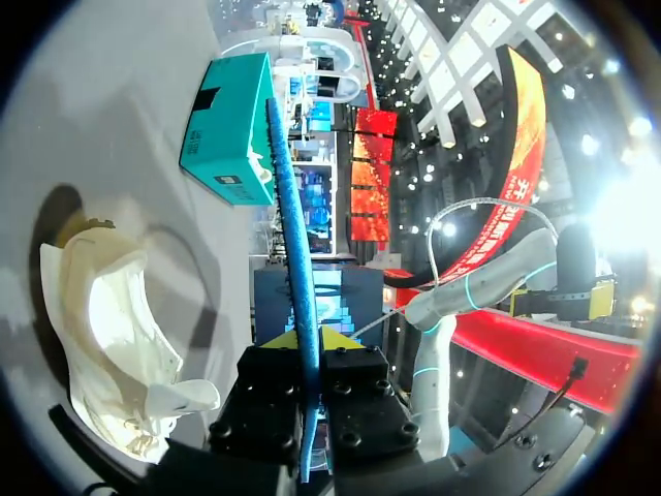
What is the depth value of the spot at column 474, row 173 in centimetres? ~430 centimeters
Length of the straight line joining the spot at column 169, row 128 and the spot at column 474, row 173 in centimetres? ~597 centimeters
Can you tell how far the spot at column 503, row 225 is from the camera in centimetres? ~327 centimeters
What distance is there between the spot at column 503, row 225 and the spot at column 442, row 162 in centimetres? ~298 centimeters
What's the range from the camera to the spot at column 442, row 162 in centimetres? ~542 centimeters
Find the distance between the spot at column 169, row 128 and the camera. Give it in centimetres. ~27 centimeters
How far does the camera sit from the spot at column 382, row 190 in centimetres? ~732 centimeters
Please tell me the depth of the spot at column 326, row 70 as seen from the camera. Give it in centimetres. ~480 centimeters
